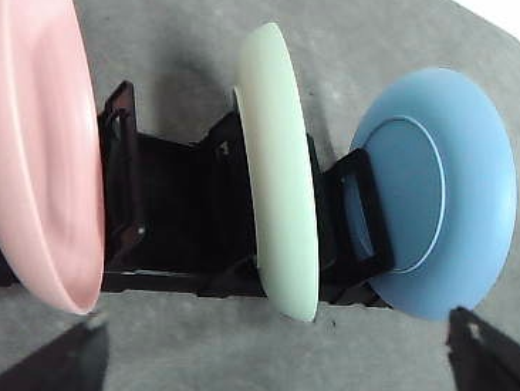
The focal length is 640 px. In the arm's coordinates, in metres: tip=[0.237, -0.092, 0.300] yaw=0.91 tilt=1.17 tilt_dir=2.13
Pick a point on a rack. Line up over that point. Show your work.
Rack: pixel (169, 216)
Going straight down, the gripper lands: below the picture
Gap right in the picture ≈ 0.099 m
Gap up in the picture ≈ 0.216 m
Picture right, in the arm's axes = (cos(yaw), sin(yaw)) = (cos(0.91), sin(0.91)) = (0.614, 0.790)
Picture up, in the arm's axes = (-sin(yaw), cos(yaw)) = (-0.790, 0.614)
Move = gap right × picture right + gap up × picture up = 0.099 × (0.614, 0.790) + 0.216 × (-0.790, 0.614) = (-0.110, 0.211) m
Target = tip + move = (0.237, -0.092) + (-0.110, 0.211) = (0.127, 0.119) m
Distance to move = √((-0.110)² + 0.211²) = 0.238 m
Lined up before moving (within 0.02 m)? 0.238 ≥ 0.02, so no
